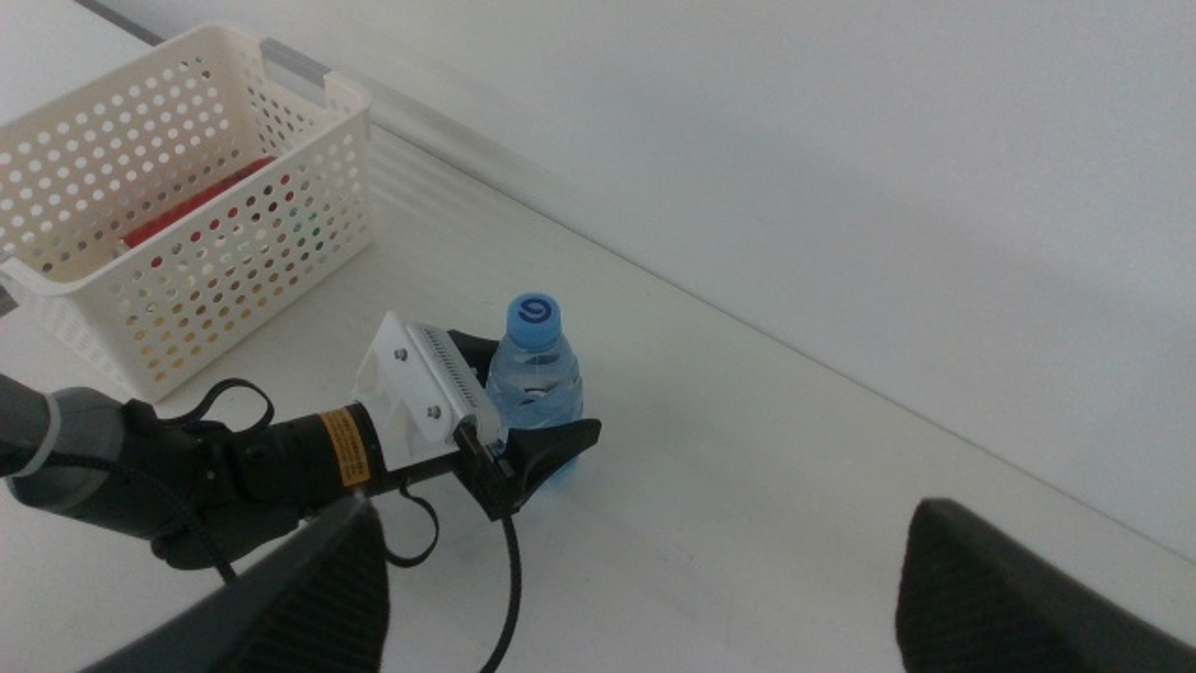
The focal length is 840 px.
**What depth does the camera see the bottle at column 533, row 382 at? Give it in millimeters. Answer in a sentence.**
Relative to the camera, the bottle at column 533, row 382 sits at a depth of 512 mm.

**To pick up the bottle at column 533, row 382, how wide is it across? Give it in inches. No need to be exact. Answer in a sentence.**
The width across the bottle at column 533, row 382 works out to 2 in.

